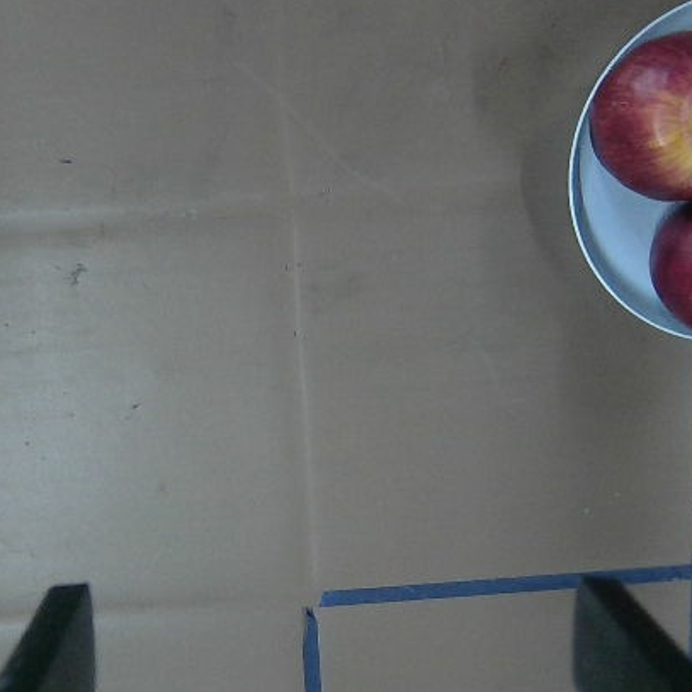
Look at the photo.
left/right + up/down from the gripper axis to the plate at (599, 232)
right by 16.2 cm; up by 7.5 cm
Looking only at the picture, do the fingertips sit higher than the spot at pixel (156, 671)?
yes
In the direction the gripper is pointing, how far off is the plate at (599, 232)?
27.4 cm
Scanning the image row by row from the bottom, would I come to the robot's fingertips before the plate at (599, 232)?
yes
